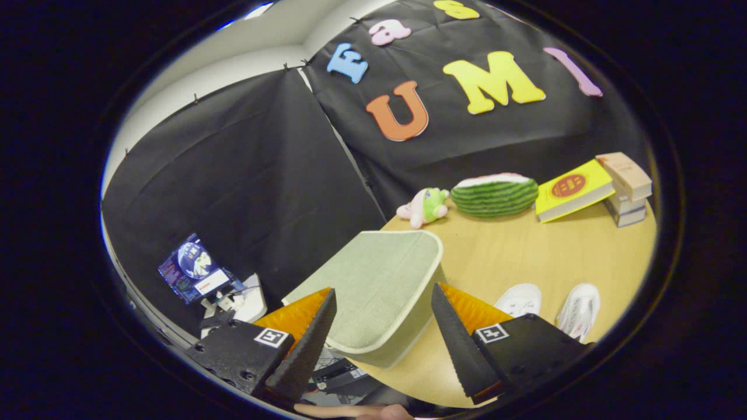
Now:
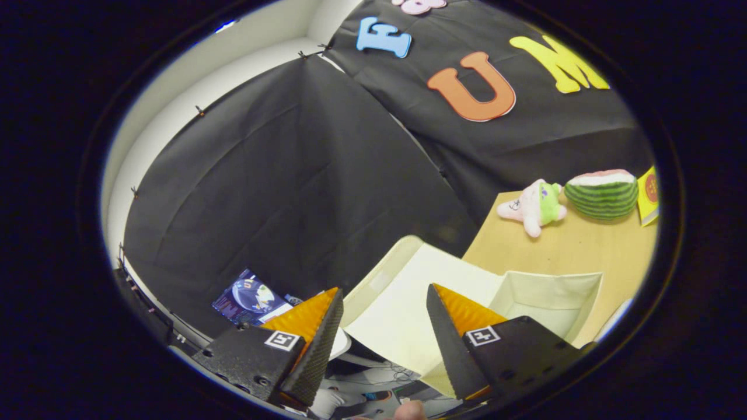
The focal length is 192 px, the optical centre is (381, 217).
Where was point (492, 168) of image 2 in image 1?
[404, 181]
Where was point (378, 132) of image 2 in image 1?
[320, 142]
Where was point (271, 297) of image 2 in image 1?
[208, 262]
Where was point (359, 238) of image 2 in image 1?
[288, 226]
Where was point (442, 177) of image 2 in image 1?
[366, 186]
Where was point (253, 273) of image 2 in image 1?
[198, 238]
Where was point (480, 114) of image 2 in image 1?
[398, 134]
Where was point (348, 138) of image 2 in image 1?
[296, 144]
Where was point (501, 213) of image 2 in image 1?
[399, 213]
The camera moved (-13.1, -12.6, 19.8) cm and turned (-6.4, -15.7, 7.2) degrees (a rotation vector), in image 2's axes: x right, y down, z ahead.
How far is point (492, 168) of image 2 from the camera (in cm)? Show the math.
In image 1: (404, 181)
Lens distortion: too large to triangulate
Depth by eye ≈ 70.9 cm
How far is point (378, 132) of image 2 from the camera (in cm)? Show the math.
In image 1: (320, 142)
Lens distortion: too large to triangulate
Depth by eye ≈ 82.6 cm
